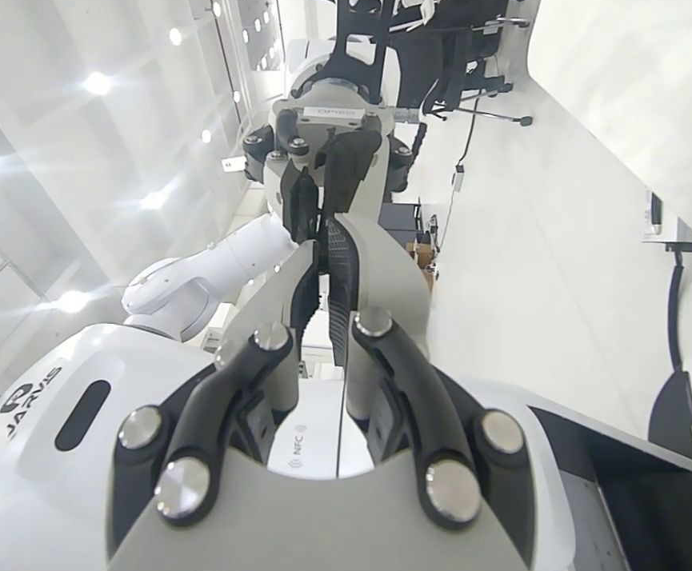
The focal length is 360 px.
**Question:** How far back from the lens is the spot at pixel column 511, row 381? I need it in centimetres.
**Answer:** 235.3 centimetres

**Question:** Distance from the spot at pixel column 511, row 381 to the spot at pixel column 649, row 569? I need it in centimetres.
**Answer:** 193.3 centimetres

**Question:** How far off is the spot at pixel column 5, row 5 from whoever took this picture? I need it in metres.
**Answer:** 3.046 metres

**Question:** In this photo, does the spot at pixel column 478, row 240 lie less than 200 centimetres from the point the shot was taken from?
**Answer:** no

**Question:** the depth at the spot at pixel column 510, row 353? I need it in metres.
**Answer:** 2.375 metres

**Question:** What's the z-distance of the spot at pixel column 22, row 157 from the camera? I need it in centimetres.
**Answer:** 345.8 centimetres

